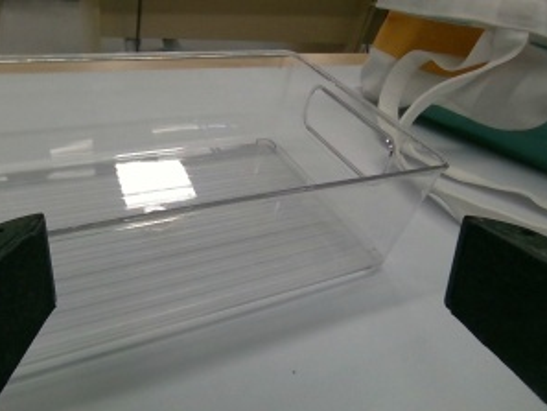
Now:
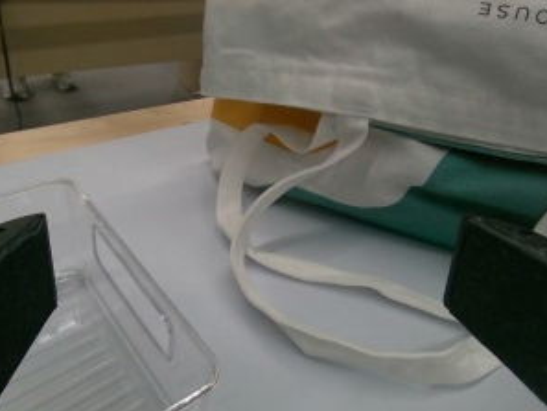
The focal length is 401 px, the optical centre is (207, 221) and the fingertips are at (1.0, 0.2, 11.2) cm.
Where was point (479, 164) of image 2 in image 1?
out of view
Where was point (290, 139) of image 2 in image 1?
[444, 62]
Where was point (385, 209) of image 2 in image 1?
[527, 132]
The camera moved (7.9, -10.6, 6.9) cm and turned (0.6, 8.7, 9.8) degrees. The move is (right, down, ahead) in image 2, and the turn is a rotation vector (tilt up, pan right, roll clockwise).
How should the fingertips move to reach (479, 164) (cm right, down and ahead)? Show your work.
Match in image 1: out of view, so can't triangulate
Depth by eye: about 28.0 cm
Right of the camera: about 19.2 cm
Down from the camera: about -4.0 cm
Offset = (right, down, depth) - fingertips = (19.2, -4.0, 28.0) - (1.0, 0.2, 11.2) = (18.2, -4.2, 16.8) cm
Would the fingertips close on that exact spot? no
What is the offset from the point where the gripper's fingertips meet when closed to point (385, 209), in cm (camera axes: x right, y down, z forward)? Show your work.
Match in image 1: (527, 132)
Lens distortion: small
Corrected for the turn = (527, 132) rotated by (-0.6, -8.7, -9.8) degrees = (420, 102)
Disparity in y = 102 - 209 = -107 px
Pixels from centre = 102 - 221 = -119 px
Depth = (focal length * move down - pixels from centre * move ahead) / disparity = (401 * (-10.6) - (-119) * 6.9) / (-107) = (-4250.6 - (-821.1)) / (-107) = -3429.5 / (-107) = 32.1 cm
Right of the camera = (x - centre x) * depth / focal length = (385 - 207) * 32.1 / 401 = 14.2 cm
Down from the camera = (y - centre y) * depth / focal length = (209 - 221) * 32.1 / 401 = -1.0 cm
Offset = (right, down, depth) - fingertips = (14.2, -1.0, 32.1) - (1.0, 0.2, 11.2) = (13.2, -1.2, 20.9) cm
Would the fingertips close on that exact spot? no
